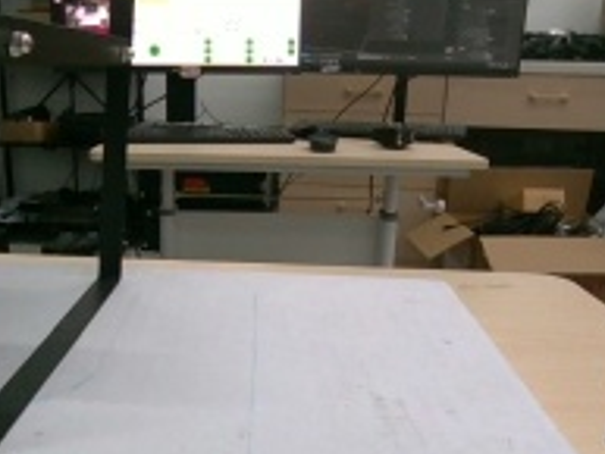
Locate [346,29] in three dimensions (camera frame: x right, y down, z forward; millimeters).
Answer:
(99, -473, 1704)

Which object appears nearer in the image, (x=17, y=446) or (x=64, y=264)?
(x=17, y=446)

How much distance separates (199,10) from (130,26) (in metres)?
1.323

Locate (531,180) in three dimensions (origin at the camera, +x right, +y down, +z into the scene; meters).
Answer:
(0.796, -0.159, 2.517)

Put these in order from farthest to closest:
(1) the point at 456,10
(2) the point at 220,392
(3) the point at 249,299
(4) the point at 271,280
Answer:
(1) the point at 456,10 > (4) the point at 271,280 > (3) the point at 249,299 > (2) the point at 220,392

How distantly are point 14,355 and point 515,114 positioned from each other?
2.411m

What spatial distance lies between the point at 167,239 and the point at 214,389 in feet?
5.090

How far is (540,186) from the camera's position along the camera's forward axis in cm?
252.3

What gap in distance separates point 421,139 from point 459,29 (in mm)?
266

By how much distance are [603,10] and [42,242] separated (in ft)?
8.271

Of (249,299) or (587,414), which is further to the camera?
(249,299)

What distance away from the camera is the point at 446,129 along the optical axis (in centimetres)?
170.5

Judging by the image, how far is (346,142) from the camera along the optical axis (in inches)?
61.93

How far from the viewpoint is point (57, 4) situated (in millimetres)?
1648

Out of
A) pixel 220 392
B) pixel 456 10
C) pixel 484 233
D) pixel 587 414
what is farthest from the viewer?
pixel 484 233

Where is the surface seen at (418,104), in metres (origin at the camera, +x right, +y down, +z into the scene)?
(0.401, -0.428, 2.513)

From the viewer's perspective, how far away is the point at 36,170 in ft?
10.894

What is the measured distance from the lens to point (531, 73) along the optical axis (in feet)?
8.147

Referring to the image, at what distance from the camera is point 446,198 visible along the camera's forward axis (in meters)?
2.462

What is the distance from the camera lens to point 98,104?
3262mm

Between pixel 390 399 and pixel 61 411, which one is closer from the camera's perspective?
pixel 61 411

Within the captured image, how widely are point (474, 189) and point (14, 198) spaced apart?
2150 mm

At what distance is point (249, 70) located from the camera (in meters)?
1.689
